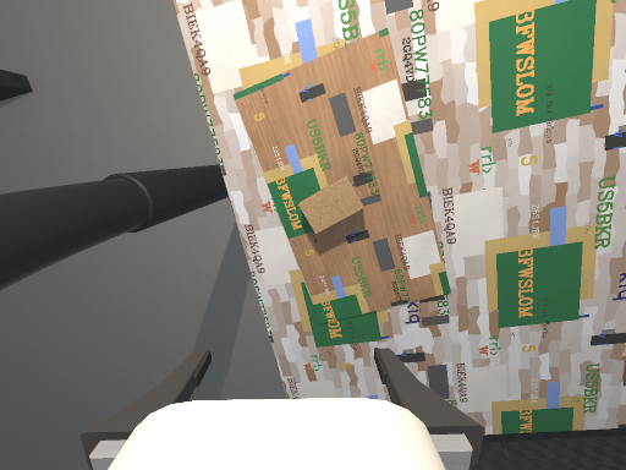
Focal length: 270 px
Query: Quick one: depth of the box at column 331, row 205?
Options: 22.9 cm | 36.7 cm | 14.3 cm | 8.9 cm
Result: 36.7 cm
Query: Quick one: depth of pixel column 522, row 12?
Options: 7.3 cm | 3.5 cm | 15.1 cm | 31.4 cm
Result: 31.4 cm
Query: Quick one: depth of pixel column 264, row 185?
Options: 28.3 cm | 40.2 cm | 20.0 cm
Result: 40.2 cm
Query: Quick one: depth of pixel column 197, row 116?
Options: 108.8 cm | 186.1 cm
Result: 108.8 cm
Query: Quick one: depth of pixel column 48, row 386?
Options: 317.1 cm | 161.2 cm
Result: 161.2 cm
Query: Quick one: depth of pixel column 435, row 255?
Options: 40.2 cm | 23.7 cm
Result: 40.2 cm
